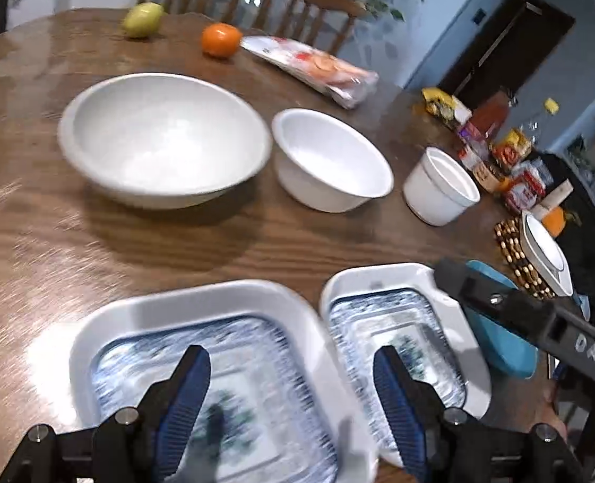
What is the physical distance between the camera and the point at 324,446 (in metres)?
0.16

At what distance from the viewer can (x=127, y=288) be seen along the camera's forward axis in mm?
168

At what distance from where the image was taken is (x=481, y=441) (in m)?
0.06

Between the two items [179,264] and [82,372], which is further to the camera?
[179,264]

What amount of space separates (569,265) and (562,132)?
82.07 inches

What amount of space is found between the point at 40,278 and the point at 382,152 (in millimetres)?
403

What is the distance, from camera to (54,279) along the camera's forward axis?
0.15 m

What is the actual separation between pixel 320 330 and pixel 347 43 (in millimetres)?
1513

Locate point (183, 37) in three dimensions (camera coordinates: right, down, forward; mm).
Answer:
(-176, -325, 416)

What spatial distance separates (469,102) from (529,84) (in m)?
0.76

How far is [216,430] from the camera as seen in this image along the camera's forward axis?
14.1 centimetres

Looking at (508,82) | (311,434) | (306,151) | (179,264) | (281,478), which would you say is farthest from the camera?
(508,82)

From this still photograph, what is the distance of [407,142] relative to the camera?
0.49 meters

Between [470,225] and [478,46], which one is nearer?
[470,225]

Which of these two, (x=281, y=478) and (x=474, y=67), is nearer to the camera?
(x=281, y=478)

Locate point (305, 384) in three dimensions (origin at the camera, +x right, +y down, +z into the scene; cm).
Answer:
(0.5, 8.3, 17.7)

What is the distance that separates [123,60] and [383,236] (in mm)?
367

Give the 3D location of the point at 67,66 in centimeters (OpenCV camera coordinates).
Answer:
(-26.6, -21.3, 26.9)

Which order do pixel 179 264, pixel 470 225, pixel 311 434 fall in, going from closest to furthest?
pixel 311 434 < pixel 179 264 < pixel 470 225

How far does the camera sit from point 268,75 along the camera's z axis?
1.407ft

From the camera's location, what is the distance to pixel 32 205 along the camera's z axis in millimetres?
166

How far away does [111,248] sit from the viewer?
7.01 inches

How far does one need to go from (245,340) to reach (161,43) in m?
0.43
